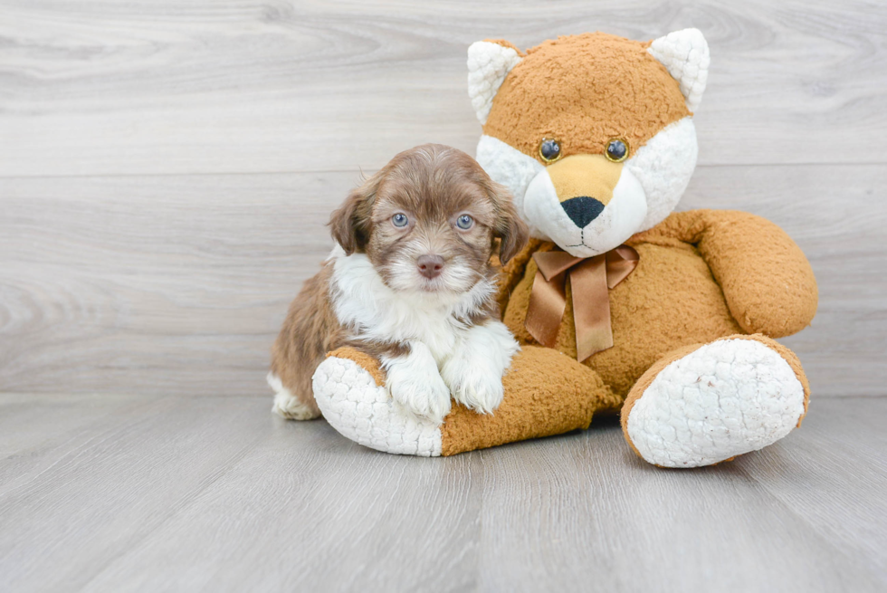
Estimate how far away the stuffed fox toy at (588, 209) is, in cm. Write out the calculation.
Endpoints: (314, 388), (810, 388)
Actual size ~ 33.3 cm
Size in pixels = 810 - 314 = 496 px
Focal length ~ 850 px
Distance = focal length * actual size / size in pixels = 850 * 33.3 / 496 = 57.1 cm
